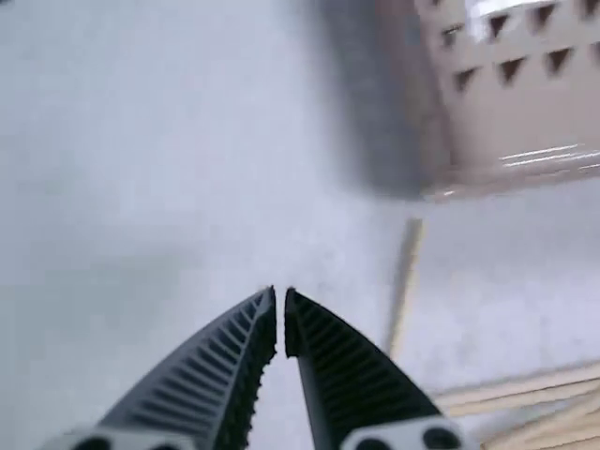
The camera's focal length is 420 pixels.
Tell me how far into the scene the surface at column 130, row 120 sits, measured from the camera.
0.240 meters.
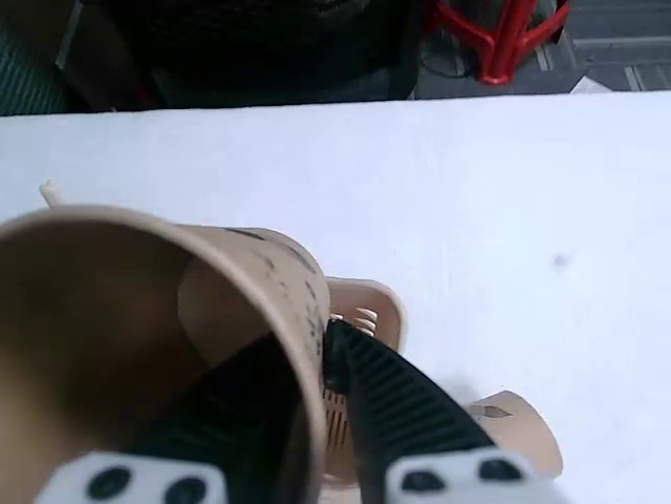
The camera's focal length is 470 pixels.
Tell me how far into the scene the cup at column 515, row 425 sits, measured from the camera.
0.257 meters.
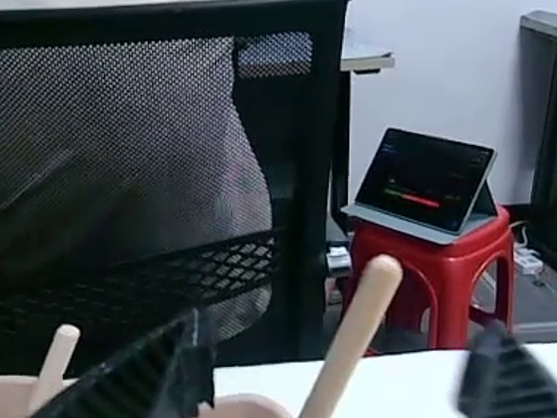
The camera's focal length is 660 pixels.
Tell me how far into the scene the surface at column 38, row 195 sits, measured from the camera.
0.677 meters.
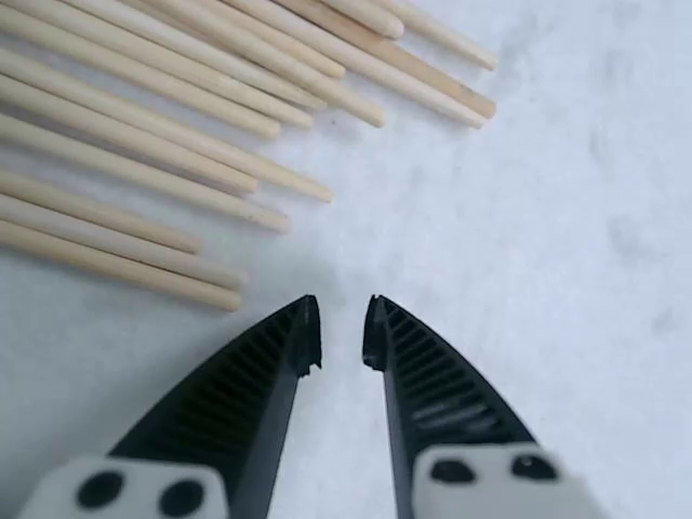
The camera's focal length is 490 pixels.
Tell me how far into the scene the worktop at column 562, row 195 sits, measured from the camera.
0.171 meters.
